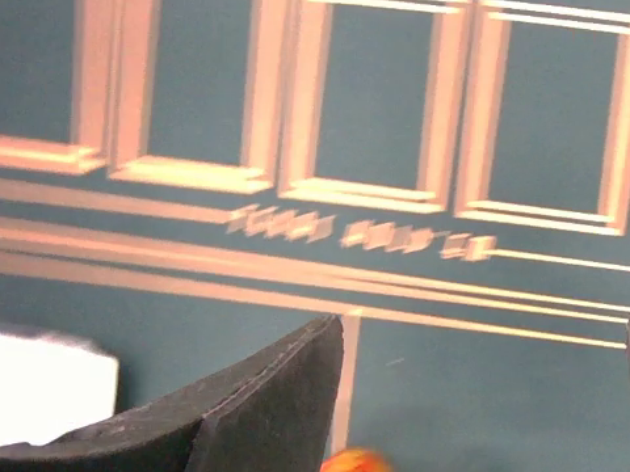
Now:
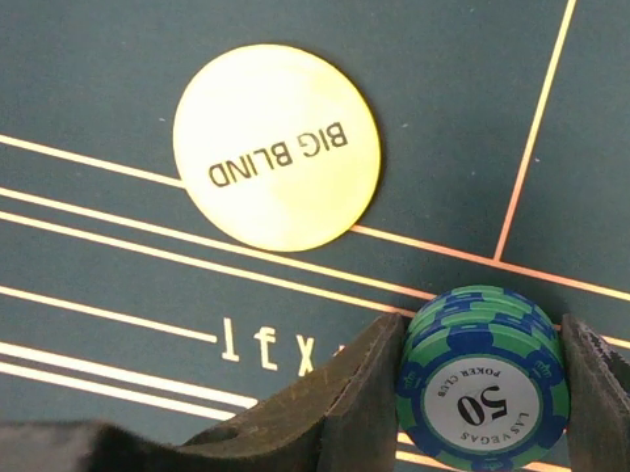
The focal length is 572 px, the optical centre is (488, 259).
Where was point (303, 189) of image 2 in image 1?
out of view
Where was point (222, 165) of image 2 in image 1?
out of view
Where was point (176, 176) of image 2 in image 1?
out of view
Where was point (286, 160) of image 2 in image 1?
out of view
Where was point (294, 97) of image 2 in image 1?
out of view
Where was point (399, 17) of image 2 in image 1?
out of view
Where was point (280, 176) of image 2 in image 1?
out of view
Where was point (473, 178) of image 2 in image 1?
out of view
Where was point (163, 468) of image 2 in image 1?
on the gripper
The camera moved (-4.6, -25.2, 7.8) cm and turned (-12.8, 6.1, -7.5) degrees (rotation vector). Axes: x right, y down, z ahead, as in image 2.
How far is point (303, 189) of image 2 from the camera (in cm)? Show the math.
In image 1: out of view, so can't triangulate
Depth ≈ 13.7 cm
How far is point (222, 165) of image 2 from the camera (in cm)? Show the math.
In image 1: out of view, so can't triangulate
Depth ≈ 13.5 cm
